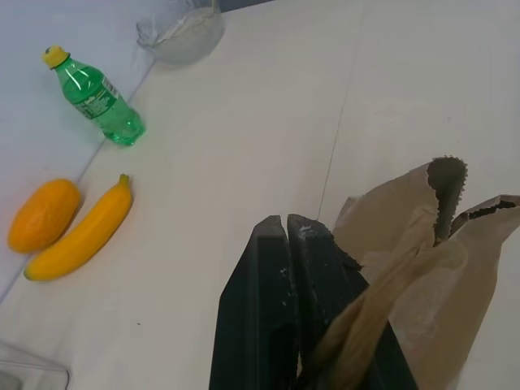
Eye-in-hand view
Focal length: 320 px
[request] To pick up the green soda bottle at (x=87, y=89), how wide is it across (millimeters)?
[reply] 58 millimeters.
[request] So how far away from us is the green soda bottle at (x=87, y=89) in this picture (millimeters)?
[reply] 434 millimeters.
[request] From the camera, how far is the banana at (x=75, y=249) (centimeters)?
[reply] 39.0 centimeters.
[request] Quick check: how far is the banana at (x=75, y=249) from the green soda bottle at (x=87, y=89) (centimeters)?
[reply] 21.5 centimeters.
